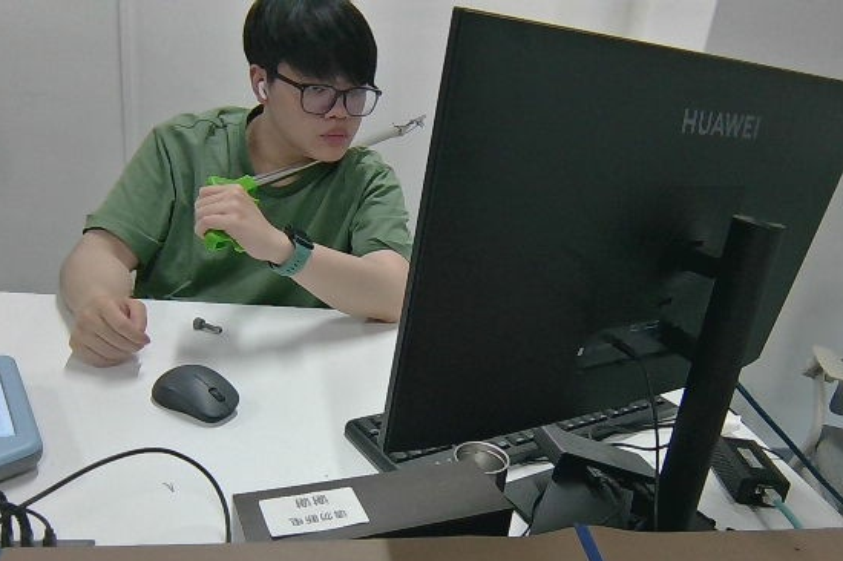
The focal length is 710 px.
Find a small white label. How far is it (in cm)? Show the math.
Position in the image: (322, 509)
Opposite edges: (266, 519), (361, 504)
Size in the image = √((361 − 266)² + (519 − 504)²) = 96 px
Physical size ≈ 7.8 cm
Depth = focal length × physical size / size in the image = 710 × 7.8 / 96 = 57.7 cm
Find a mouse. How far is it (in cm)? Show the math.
Position in the image: (190, 390)
Opposite edges: (159, 377), (236, 405)
Size in the image = √((236 − 159)² + (405 − 377)²) = 82 px
Physical size ≈ 9.5 cm
Depth = focal length × physical size / size in the image = 710 × 9.5 / 82 = 82.3 cm
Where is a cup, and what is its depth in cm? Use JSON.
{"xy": [489, 456], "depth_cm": 71.8}
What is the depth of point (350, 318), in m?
1.13
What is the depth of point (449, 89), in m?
0.42
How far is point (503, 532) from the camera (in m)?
0.63
